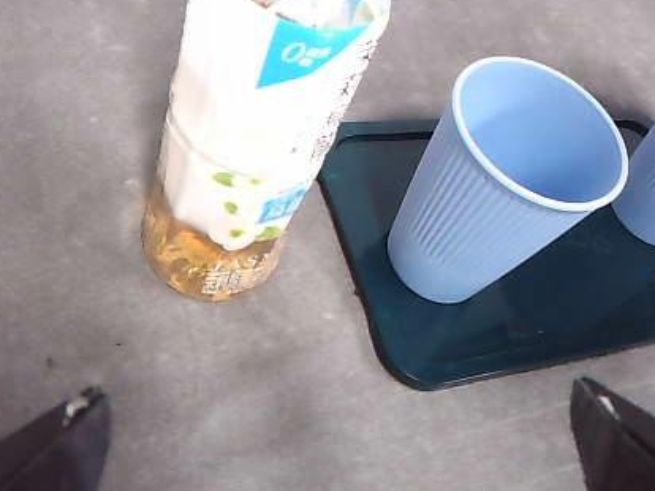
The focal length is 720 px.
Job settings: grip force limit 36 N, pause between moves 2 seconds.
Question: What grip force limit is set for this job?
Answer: The grip force limit is 36 N.

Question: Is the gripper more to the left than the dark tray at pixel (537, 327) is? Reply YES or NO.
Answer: YES

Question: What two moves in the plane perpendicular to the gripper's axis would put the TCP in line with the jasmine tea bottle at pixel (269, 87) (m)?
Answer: Shift it 0.024 metres left and 0.035 metres up.

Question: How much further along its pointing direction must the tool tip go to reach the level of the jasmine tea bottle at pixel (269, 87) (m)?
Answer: Something like 0.118 metres.

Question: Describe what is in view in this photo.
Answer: A bottle with a white and blue label and some amber liquid at its base stands on a grey surface. To its right is a dark tray holding a light blue ribbed cup, with part of another blue cup at the right edge. Two dark gripper tips show in the lower corners.

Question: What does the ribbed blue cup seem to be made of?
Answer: It seems to be made of plastic.

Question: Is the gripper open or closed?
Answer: It is open.

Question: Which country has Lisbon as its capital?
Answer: Portugal

